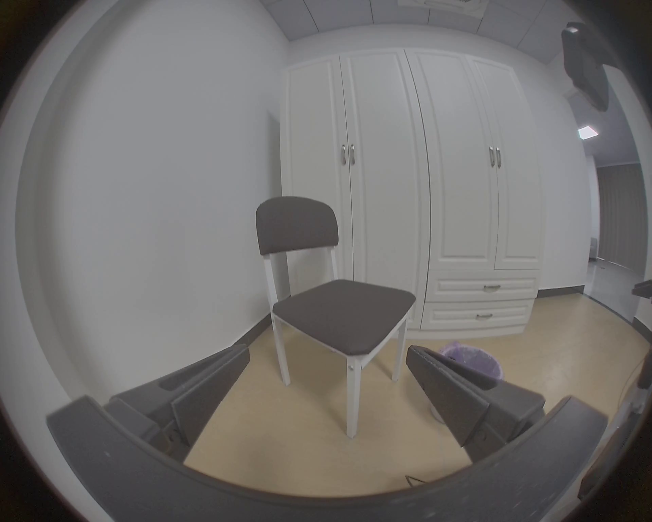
Need depth of the spot at pixel (240,251) from the camera.
(A) 163.6 cm
(B) 95.3 cm
(C) 281.1 cm
B
Depth estimate for the spot at pixel (316,371), please.
(A) 42.5 cm
(B) 78.6 cm
B
I want to know how far the spot at pixel (412,277) is from the camera.
(A) 152.1 cm
(B) 87.4 cm
(C) 264.8 cm
B
Depth reading at the spot at pixel (242,241)?
(A) 96.7 cm
(B) 67.4 cm
A
Less than 100 cm from the camera: is that where the spot at pixel (180,288) is?
(A) No
(B) Yes
B
Depth estimate for the spot at pixel (197,373), please.
(A) 5.6 cm
(B) 2.6 cm
A
